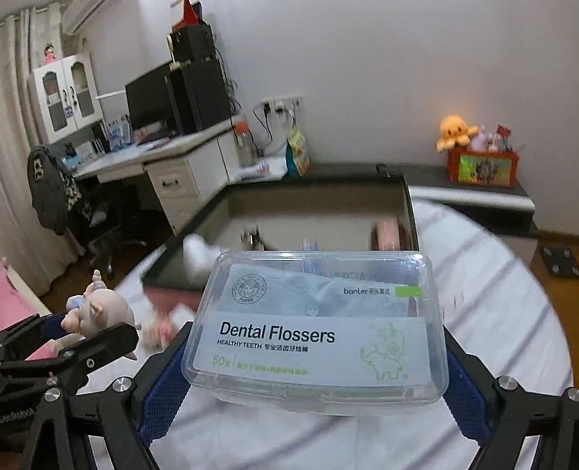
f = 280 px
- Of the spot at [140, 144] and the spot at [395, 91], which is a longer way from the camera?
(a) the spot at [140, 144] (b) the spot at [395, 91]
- (a)
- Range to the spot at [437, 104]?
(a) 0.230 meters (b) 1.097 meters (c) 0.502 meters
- (b)
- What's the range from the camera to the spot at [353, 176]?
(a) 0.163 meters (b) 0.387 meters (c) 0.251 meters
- (b)
